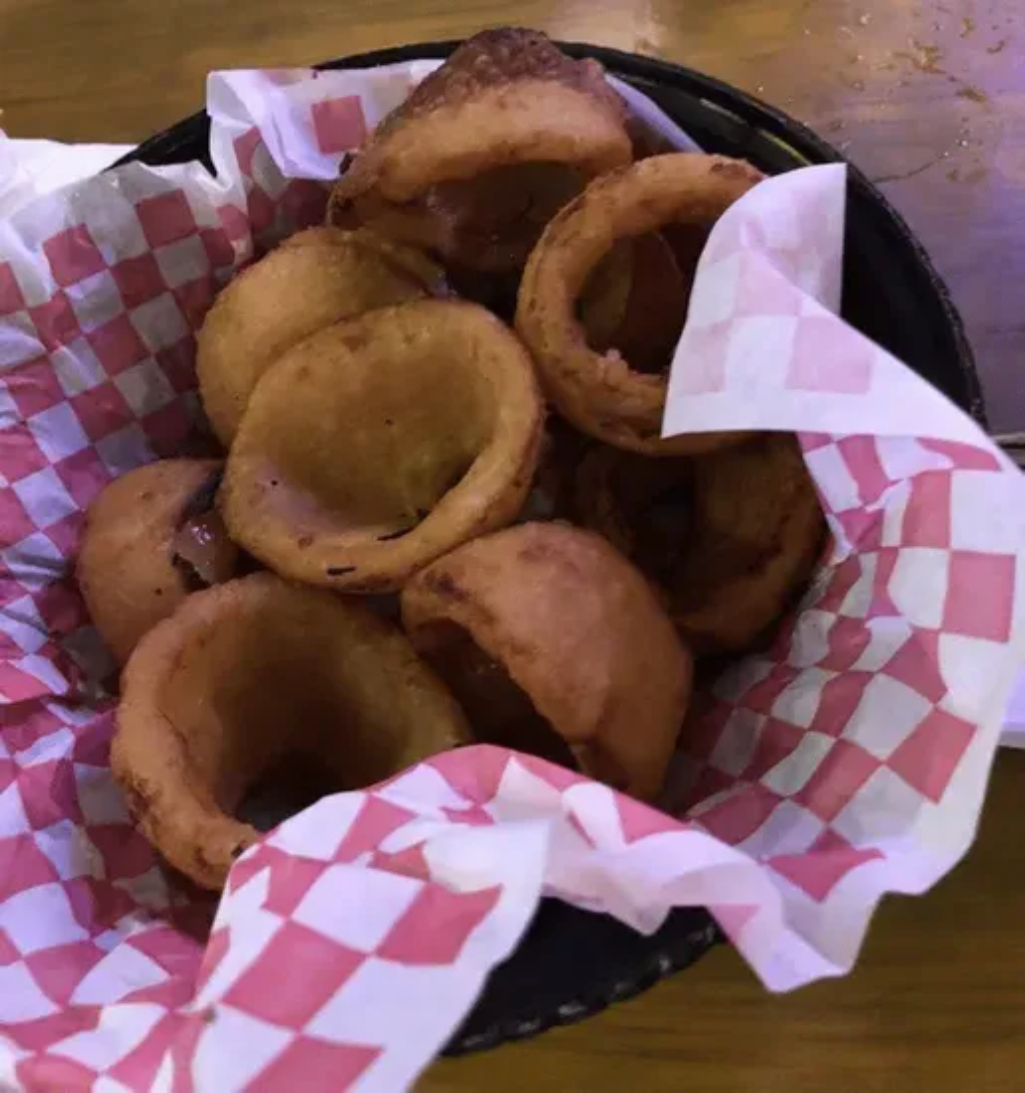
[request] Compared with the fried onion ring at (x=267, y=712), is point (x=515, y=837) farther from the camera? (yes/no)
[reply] No.
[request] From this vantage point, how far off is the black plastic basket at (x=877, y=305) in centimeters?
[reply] 51.0
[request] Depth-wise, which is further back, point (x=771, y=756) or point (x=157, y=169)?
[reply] point (x=157, y=169)
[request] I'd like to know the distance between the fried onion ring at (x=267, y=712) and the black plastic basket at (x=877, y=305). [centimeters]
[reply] 18.3
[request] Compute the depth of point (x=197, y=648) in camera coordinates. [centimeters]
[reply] 49.4
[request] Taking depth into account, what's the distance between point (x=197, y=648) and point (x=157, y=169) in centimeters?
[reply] 14.1
